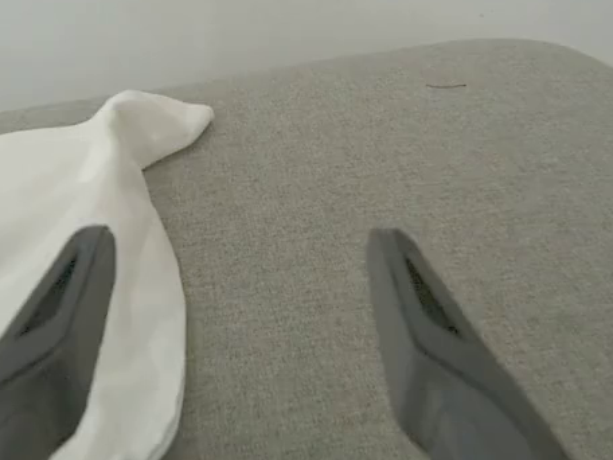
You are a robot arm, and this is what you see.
Input: Estimate the distance that separates the point at (547, 359) and the point at (596, 397). [centimetres] Just the number.
Output: 1.6
Input: Estimate, in the real 3D scene, the distance from the point at (127, 61) to the point at (585, 230). [centimetres] Just the number.
Output: 36.9
Input: Does the point at (161, 12) fall at a range of less than 20 centimeters from the camera? Return a boolean.
Output: False
